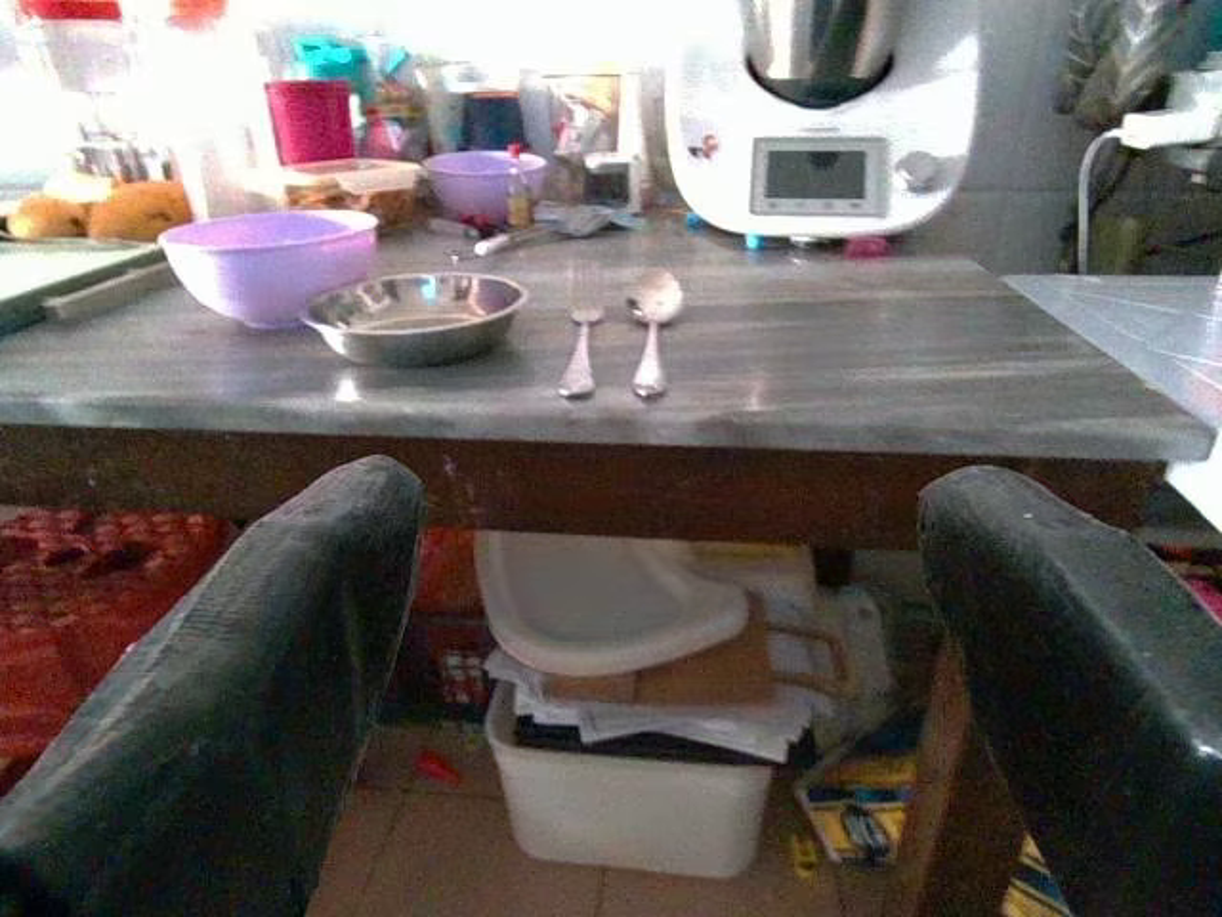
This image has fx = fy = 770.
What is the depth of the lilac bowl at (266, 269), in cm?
47.8
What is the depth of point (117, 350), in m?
0.495
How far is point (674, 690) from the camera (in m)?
0.815
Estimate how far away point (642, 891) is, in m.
0.896
